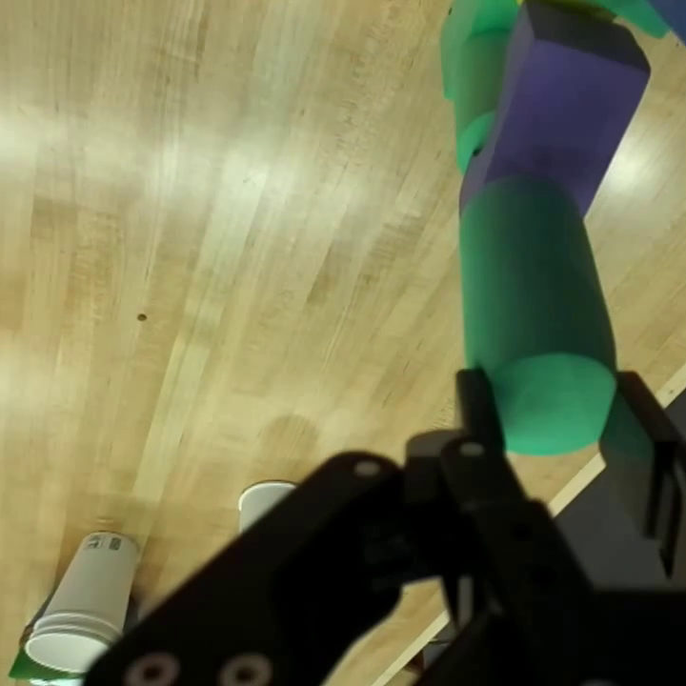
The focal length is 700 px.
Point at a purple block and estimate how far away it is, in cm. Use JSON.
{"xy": [575, 74], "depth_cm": 20.2}
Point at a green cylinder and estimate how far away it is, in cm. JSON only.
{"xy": [537, 327], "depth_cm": 15.8}
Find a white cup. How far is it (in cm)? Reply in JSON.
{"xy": [76, 630], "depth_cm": 62.7}
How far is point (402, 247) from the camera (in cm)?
47.7
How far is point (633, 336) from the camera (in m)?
0.53
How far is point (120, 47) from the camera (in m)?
0.39
